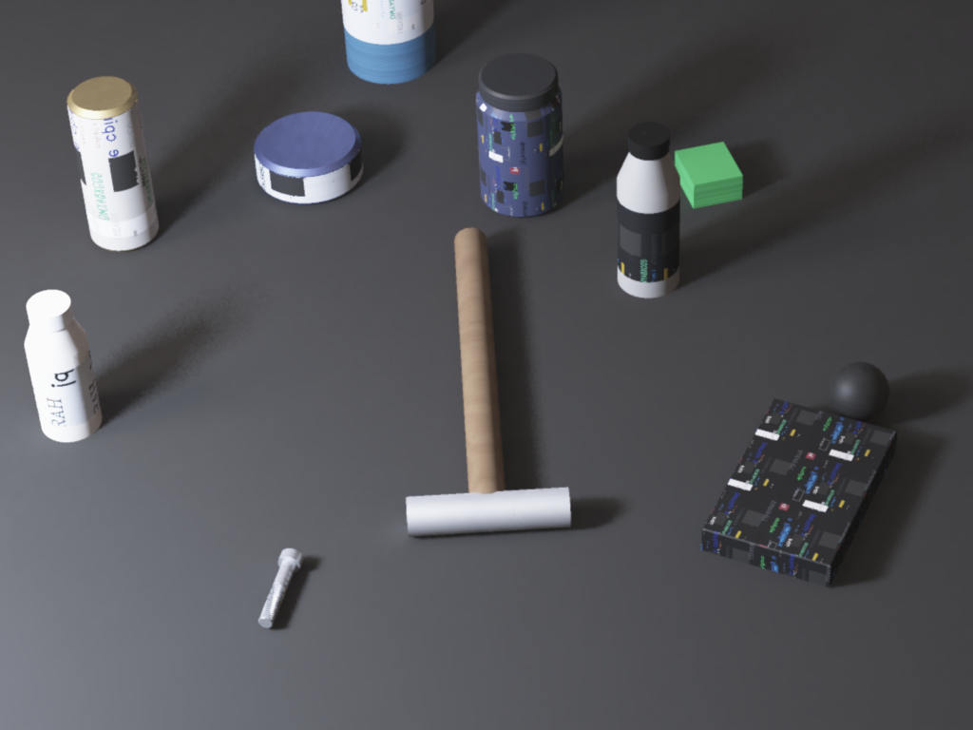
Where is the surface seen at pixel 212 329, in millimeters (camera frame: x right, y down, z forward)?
(-205, -27, 1894)

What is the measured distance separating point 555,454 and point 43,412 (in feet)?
1.196

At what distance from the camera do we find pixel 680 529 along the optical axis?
1.717 meters

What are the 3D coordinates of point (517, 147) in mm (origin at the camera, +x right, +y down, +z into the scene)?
(24, -165, 1929)

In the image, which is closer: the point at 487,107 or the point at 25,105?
the point at 487,107

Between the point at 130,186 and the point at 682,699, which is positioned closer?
the point at 682,699

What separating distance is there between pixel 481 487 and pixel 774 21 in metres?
0.641

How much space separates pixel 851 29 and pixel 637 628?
716 millimetres

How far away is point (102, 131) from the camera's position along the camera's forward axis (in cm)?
188.7

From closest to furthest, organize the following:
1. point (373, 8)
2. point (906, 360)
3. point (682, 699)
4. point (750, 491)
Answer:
point (682, 699)
point (750, 491)
point (906, 360)
point (373, 8)

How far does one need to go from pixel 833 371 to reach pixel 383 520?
1.153 ft

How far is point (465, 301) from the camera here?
1.870m

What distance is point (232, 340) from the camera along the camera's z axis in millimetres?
1883

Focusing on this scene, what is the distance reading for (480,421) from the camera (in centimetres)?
176.9

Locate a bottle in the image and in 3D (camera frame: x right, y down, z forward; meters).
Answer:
(61, 369), at (-0.296, 0.003, 1.762)

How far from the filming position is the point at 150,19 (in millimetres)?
2212

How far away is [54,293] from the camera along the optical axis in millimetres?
1759

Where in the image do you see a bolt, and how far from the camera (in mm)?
[280,585], 1676 mm

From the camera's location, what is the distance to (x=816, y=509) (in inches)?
66.81
